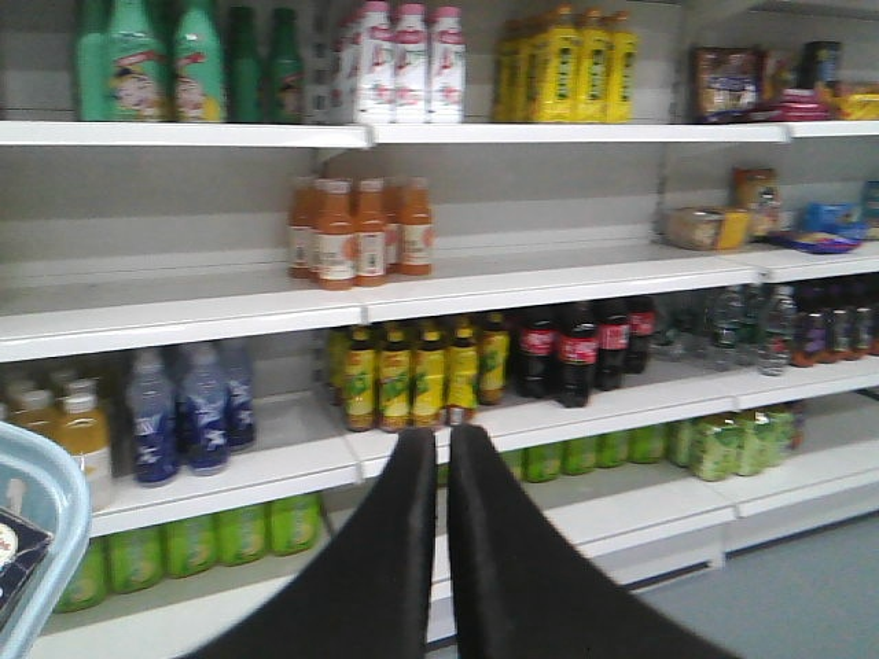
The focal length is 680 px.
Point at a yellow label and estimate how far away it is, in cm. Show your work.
Position in the image: (464, 360)
Endpoints: (462, 406), (463, 347)
Span in the image = sqrt((463 - 462)^2 + (406 - 347)^2) = 59 px
Actual span ≈ 12.1 cm
Distance = focal length * actual span / span in the image = 680 * 12.1 / 59 = 139.5 cm
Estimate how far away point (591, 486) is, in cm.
161.8
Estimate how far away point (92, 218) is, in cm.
120.2
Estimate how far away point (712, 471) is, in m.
1.650
